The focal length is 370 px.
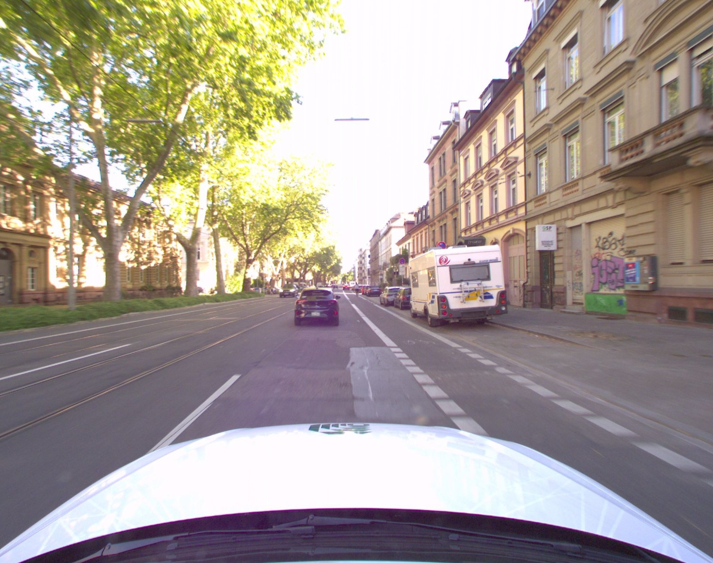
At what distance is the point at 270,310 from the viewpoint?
22.3 metres

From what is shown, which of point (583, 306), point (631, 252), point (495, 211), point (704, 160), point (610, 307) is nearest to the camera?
point (704, 160)

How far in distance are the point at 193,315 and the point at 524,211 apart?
718 inches

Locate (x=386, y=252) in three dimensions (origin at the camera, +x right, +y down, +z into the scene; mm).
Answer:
(6131, -6153, 79154)

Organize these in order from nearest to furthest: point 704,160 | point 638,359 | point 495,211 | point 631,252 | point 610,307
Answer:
point 638,359 < point 704,160 < point 631,252 < point 610,307 < point 495,211

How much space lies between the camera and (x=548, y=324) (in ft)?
40.4

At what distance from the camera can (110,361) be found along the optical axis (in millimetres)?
7291

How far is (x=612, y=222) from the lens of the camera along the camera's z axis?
14.1m

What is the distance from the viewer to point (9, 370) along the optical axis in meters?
6.45

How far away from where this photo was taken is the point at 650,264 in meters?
11.6

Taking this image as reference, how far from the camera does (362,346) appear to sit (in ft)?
30.1

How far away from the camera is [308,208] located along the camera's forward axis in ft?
134

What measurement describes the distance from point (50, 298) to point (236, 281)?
37171 mm

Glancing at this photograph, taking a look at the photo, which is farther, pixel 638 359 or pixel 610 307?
pixel 610 307

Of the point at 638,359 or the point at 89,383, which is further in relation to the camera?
the point at 638,359

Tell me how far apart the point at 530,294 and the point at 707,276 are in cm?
912

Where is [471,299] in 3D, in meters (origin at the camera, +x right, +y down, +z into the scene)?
(3.76, 0.59, 12.60)

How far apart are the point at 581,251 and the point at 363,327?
9693mm

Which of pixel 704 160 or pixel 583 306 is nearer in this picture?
pixel 704 160

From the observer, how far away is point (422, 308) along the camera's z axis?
49.8ft

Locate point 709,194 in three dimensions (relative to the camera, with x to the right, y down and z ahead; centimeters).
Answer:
(925, -227, 1041)

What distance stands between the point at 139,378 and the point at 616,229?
15429 mm

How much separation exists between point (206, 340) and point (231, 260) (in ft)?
224
